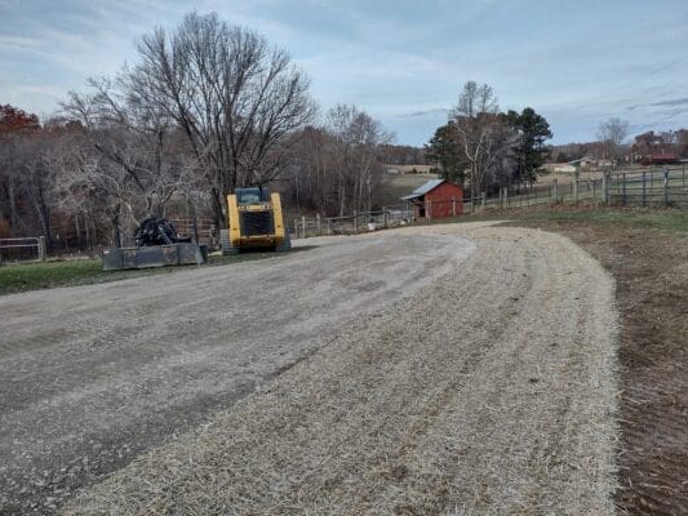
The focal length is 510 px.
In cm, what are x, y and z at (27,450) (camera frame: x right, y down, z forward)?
(-215, 131, 350)

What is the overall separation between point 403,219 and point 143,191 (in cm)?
2098

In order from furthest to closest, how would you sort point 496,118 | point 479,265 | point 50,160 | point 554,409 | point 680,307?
point 496,118, point 50,160, point 479,265, point 680,307, point 554,409

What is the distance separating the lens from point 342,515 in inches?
106

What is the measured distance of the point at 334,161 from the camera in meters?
69.7

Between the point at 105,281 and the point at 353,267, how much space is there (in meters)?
5.67

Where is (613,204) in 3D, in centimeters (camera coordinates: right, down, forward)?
(1152, -229, 2130)

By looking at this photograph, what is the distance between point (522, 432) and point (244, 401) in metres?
2.17

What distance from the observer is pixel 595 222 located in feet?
56.6

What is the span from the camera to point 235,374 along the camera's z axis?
4830 millimetres

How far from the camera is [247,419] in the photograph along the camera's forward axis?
382 centimetres

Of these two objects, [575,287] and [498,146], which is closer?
[575,287]

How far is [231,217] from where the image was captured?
1785cm

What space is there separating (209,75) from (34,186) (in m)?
30.8

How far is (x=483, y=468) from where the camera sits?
3.08 meters

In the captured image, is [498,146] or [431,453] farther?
[498,146]

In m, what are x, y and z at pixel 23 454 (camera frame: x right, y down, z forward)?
(-2.15, 1.32, 3.46)

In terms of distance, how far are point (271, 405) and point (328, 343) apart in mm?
1617

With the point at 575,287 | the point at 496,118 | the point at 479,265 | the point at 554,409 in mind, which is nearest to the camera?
the point at 554,409

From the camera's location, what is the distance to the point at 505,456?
10.5 ft

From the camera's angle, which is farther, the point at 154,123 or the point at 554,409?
the point at 154,123

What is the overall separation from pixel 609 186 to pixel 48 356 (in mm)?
23323

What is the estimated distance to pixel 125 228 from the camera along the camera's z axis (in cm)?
3106
